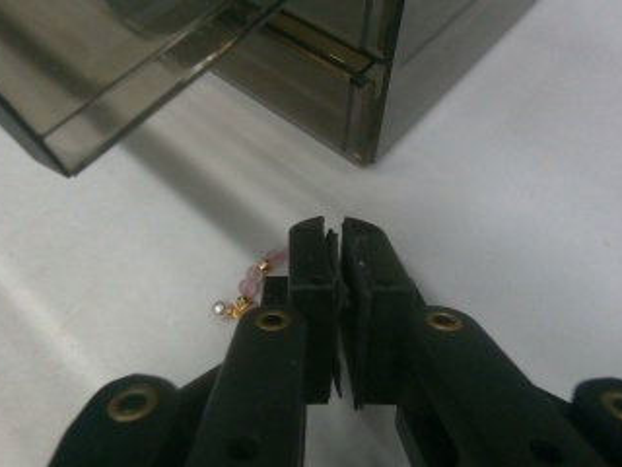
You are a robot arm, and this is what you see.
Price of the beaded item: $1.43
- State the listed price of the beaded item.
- The listed price is $1.43.
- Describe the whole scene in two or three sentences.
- A black two-fingered gripper reaches over a plain white surface, with a small string of pink and gold beads partly hidden behind its left finger. Above it is a smoky, see-through box with what looks like an open drawer extending to the left.
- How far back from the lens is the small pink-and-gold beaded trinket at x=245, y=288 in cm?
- The depth is 11.3 cm.
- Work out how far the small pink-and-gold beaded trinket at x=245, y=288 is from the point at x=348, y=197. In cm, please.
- roughly 4.1 cm
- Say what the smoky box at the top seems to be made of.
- It seems to be made of tinted, see-through plastic.
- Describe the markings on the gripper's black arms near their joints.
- Round, brass-coloured rings
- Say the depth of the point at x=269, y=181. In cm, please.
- It's about 13.1 cm away.
